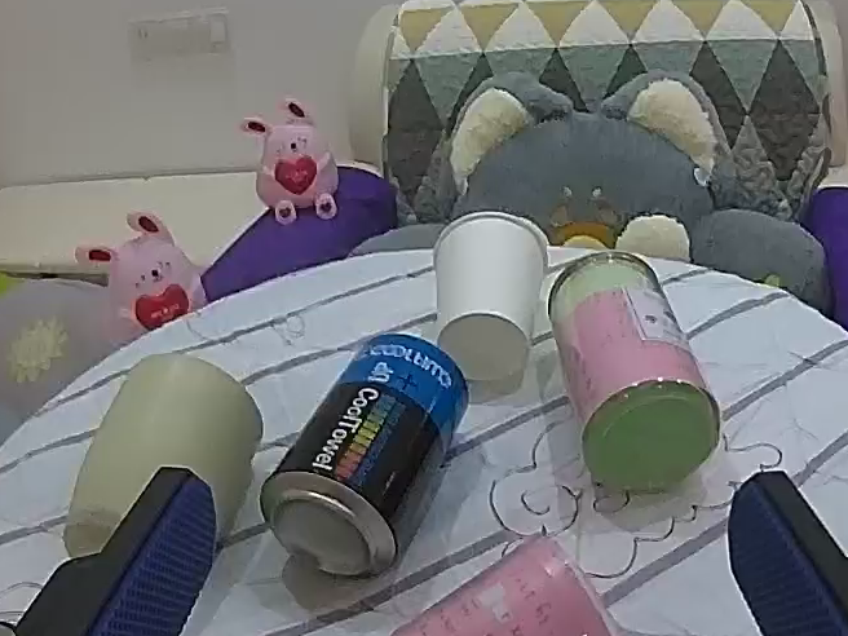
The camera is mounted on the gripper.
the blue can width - 2.4 in.
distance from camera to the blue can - 12.2 in.
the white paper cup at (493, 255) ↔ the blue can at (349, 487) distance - 7.8 in.
